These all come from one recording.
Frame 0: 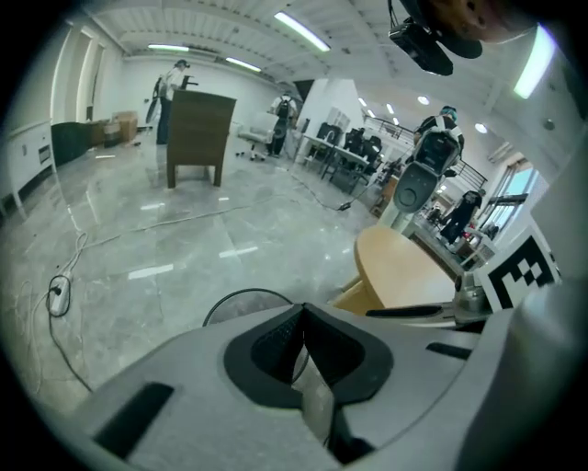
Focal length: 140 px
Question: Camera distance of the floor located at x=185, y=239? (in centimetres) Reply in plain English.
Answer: That's 61 cm.

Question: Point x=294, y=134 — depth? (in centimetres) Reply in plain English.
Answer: 314 cm.

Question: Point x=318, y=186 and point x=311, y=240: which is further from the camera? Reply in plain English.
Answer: Farther: point x=318, y=186

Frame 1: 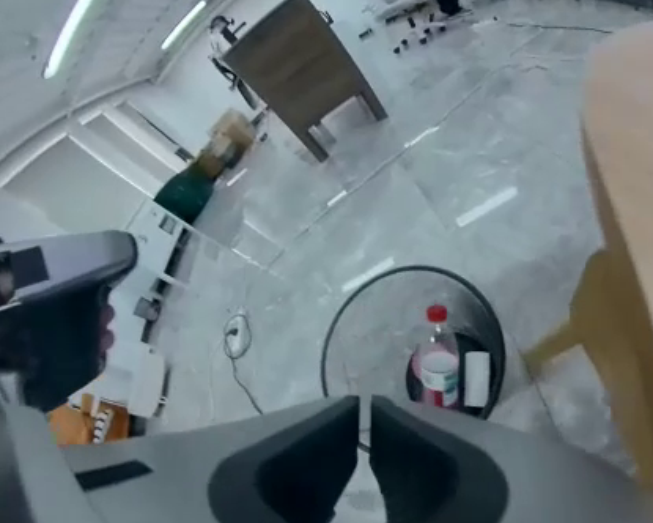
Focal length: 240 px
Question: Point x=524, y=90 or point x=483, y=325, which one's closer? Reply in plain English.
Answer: Point x=483, y=325 is closer to the camera.

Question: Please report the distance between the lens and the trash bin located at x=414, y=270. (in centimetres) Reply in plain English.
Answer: The depth is 57 cm.

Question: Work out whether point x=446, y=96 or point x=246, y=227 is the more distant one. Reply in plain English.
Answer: The more distant is point x=246, y=227.

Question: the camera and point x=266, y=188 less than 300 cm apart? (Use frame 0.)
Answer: yes

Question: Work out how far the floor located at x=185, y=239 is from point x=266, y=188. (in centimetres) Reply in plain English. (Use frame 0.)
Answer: Best guess: 103 cm.

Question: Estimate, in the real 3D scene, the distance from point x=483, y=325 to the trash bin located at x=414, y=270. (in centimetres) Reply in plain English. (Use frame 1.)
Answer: Estimated: 22 cm.

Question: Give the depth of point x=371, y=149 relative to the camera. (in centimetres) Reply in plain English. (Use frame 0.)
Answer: It's roughly 267 cm from the lens.

